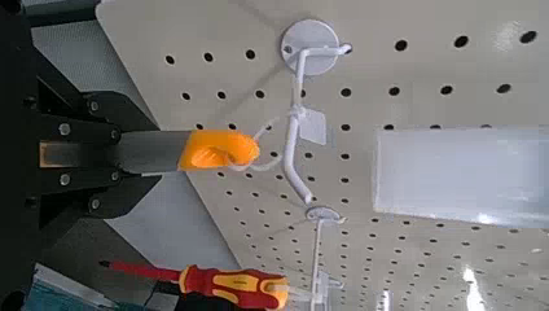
Does the spot at pixel (391, 83) or the spot at pixel (161, 100) sit farther from the camera?
The spot at pixel (161, 100) is more distant.
Is the gap between the camera and the spot at pixel (152, 49) smaller than 7.8 centimeters?
no
Guess how far the spot at pixel (145, 227) is from the lens. (Unit: cm)
It's roughly 47.5 centimeters from the lens.
The spot at pixel (394, 170) is how far from the camera in cm?
Somewhere near 9.2 centimeters.
Checking: how far is the spot at pixel (513, 161) from my camera right now in cm?
8.3 centimeters from the camera.
I want to know how far the spot at pixel (364, 148) is from the camera. (Unit: cm)
Looks like 21.0 centimeters.
distance from the spot at pixel (145, 227) to the spot at pixel (161, 100) in cm?
I'd say 33.2 centimeters.
Distance from the spot at pixel (394, 170) to the spot at pixel (364, 148) in cm?
About 12.1 centimeters.
